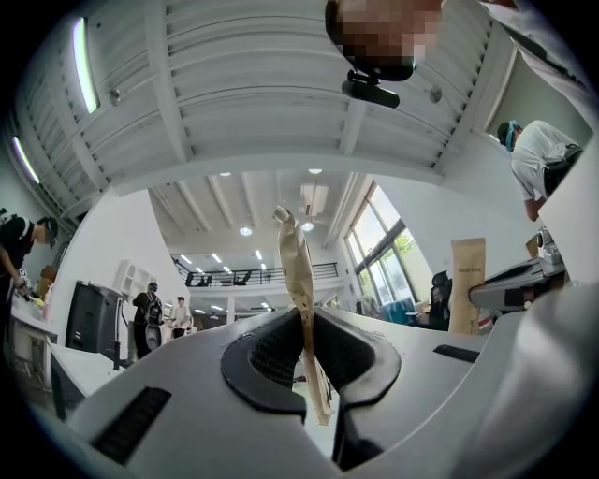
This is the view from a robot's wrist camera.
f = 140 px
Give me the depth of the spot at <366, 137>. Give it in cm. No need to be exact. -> 140 cm
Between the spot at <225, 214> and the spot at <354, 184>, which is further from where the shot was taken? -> the spot at <225, 214>
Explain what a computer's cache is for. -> A cache keeps frequently used data close at hand so it can be accessed faster.
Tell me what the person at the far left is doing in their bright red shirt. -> The shirt is black, not red; they're leaning over a table.
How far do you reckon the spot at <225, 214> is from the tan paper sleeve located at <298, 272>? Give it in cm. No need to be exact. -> 690 cm
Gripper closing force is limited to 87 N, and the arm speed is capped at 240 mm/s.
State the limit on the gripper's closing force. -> The gripper's closing force is limited to 87 N.
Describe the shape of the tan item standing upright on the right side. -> Flat, tall and rectangular.
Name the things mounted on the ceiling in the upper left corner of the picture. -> They are long, bright strip lights.
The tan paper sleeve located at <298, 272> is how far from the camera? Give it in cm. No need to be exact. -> 9 cm
